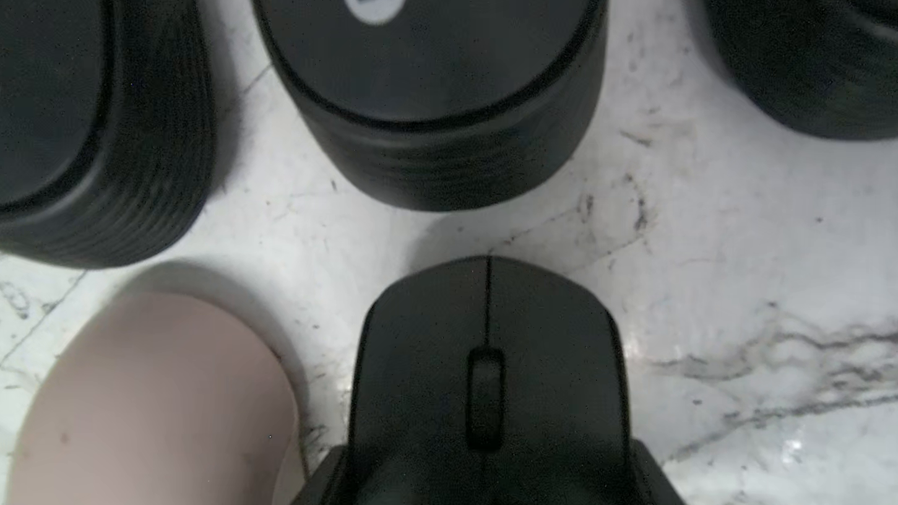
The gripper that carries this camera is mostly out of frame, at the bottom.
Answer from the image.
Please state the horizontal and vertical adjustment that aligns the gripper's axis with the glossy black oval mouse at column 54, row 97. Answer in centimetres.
left: 6.7 centimetres; up: 7.7 centimetres
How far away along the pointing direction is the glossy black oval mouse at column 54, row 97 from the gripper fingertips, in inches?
0.2 inches
